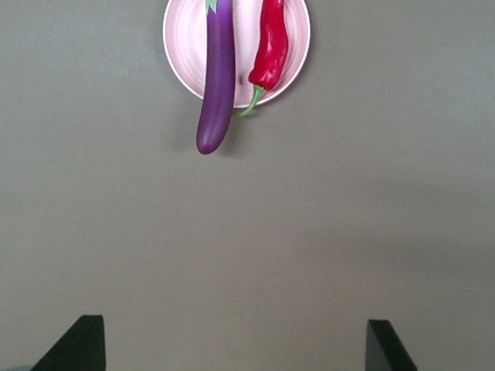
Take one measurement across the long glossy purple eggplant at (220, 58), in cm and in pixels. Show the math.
True size ≈ 3.6 cm
Opposite edges: (207, 58), (235, 60)
Size in the image = √((235 - 207)² + (60 - 58)²) = 28 px
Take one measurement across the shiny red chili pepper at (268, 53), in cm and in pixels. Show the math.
True size ≈ 3.9 cm
Opposite edges: (257, 51), (286, 57)
Size in the image = √((286 - 257)² + (57 - 51)²) = 30 px
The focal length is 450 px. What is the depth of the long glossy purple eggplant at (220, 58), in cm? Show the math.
Depth = focal length × true size / size in the image = 450 × 3.6 / 28 = 57.9 cm
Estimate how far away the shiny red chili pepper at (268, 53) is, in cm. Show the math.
Depth = focal length × true size / size in the image = 450 × 3.9 / 30 = 58.5 cm
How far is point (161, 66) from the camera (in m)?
0.633
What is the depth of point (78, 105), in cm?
64.5
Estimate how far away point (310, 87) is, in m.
0.631
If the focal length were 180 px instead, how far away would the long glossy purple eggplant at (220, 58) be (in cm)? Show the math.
Depth = focal length × true size / size in the image = 180 × 3.6 / 28 = 23.1 cm
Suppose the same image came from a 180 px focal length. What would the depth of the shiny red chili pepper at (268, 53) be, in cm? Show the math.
Depth = focal length × true size / size in the image = 180 × 3.9 / 30 = 23.4 cm
